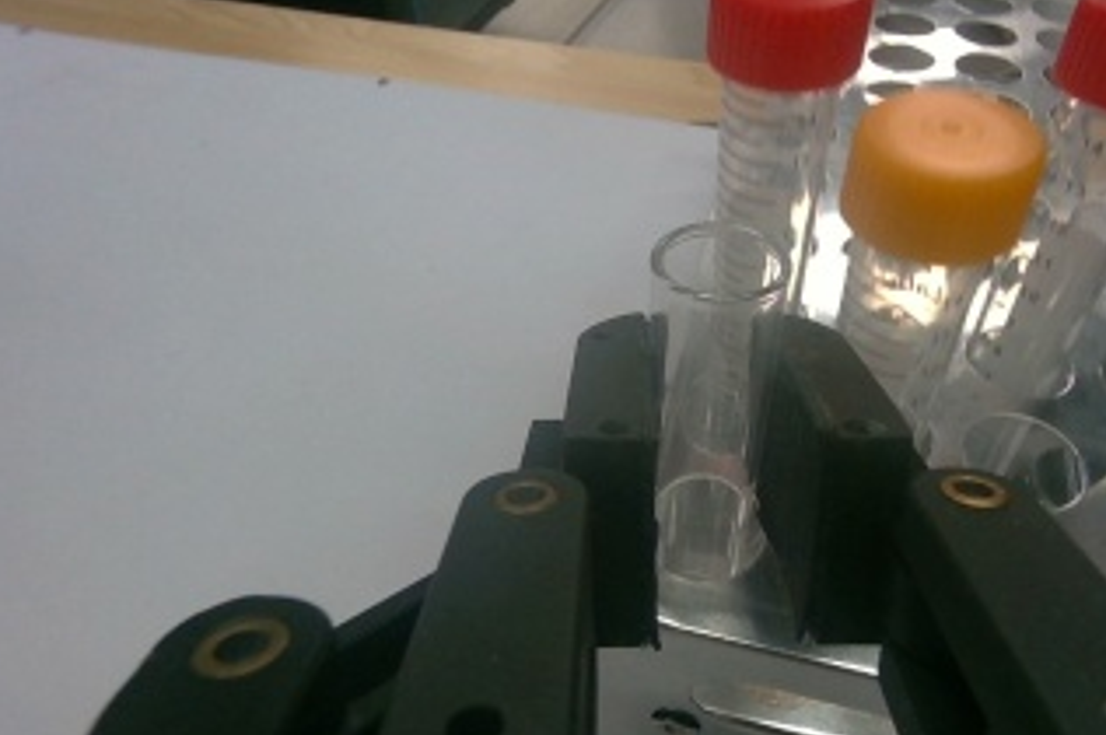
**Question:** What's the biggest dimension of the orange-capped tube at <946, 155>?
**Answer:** About 3.3 cm.

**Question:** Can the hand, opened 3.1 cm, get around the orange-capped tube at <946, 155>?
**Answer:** Yes.

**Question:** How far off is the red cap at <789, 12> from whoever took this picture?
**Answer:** About 9.1 cm.

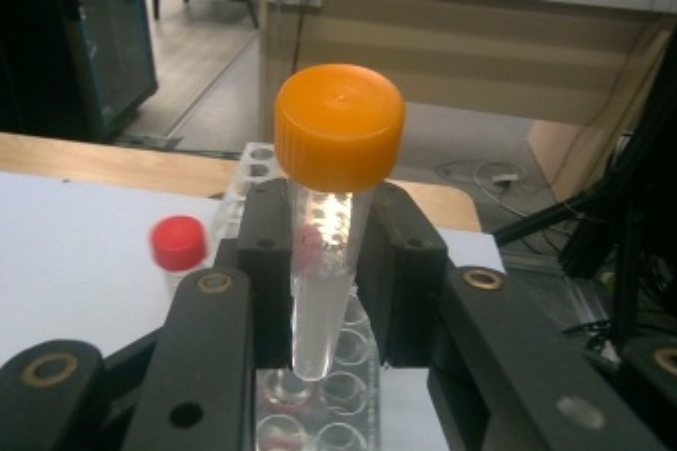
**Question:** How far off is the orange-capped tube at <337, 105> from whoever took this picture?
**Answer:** About 6.5 cm.

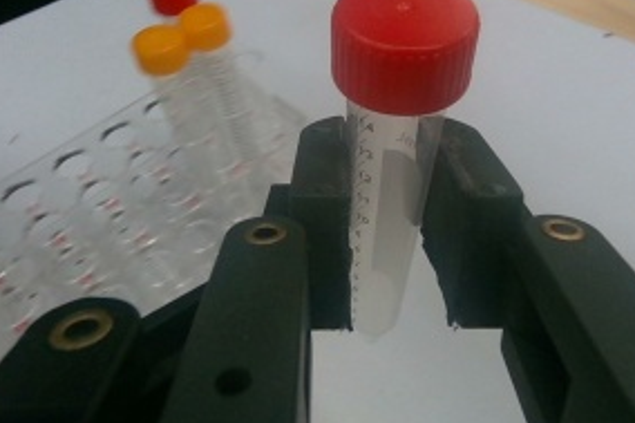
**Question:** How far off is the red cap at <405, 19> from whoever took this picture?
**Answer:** About 6.2 cm.

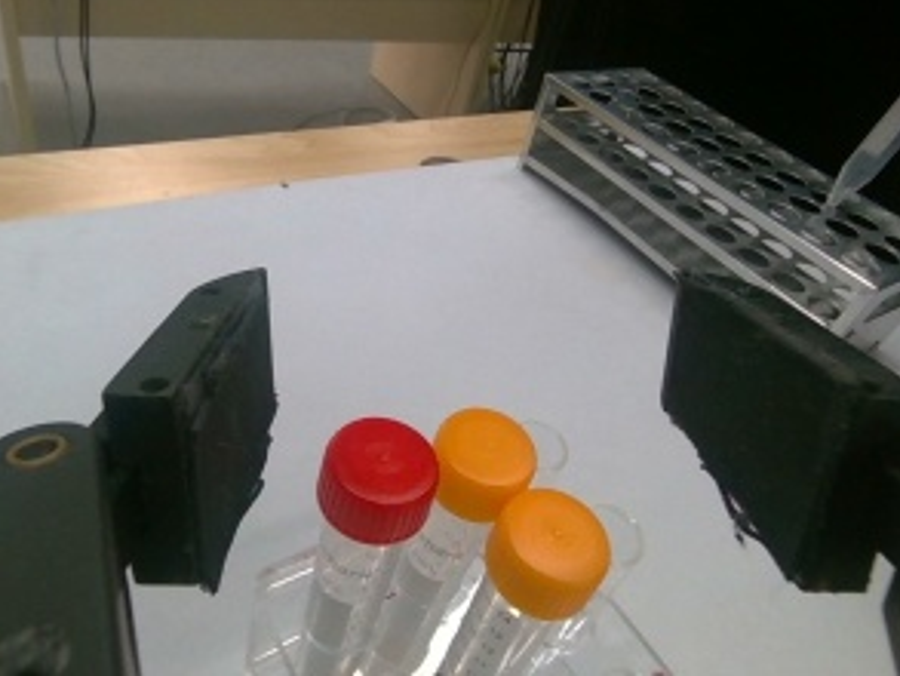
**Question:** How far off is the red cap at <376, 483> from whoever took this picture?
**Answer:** About 11.4 cm.

